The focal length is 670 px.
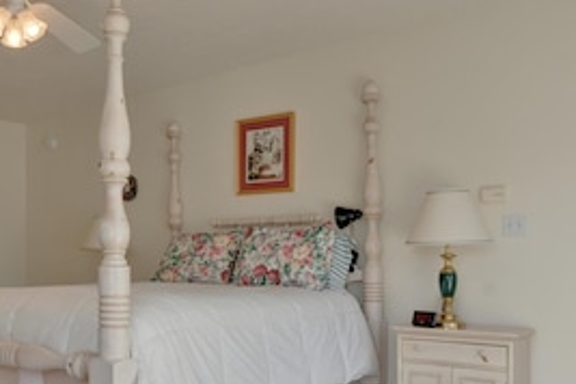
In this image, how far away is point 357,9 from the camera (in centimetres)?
382

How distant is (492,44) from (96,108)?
9.90 ft

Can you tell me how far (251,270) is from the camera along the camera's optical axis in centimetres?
391

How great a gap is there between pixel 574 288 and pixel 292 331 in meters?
1.39

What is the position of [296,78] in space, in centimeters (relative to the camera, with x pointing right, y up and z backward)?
(2, 70, -449)

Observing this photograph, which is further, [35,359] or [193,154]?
[193,154]

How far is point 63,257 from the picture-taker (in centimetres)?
565

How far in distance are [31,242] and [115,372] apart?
4154 mm

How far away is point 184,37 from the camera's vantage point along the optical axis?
401 centimetres

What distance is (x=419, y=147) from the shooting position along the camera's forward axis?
407 centimetres

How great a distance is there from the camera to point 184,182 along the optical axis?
4.86m

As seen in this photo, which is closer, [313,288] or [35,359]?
[35,359]

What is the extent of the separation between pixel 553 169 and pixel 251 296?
163 cm

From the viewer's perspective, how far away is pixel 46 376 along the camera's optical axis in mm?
2438

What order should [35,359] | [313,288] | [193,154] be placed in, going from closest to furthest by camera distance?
[35,359]
[313,288]
[193,154]

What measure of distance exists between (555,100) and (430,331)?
4.22ft

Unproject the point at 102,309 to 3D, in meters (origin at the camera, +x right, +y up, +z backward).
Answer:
(-0.62, -0.39, -2.17)

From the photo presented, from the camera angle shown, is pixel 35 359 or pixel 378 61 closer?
pixel 35 359

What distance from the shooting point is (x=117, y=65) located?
230 cm

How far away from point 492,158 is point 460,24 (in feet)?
2.47

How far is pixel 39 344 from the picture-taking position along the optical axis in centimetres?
245

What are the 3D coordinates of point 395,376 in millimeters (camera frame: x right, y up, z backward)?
(562, -1009, -3766)

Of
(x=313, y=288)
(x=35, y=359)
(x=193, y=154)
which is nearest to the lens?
(x=35, y=359)
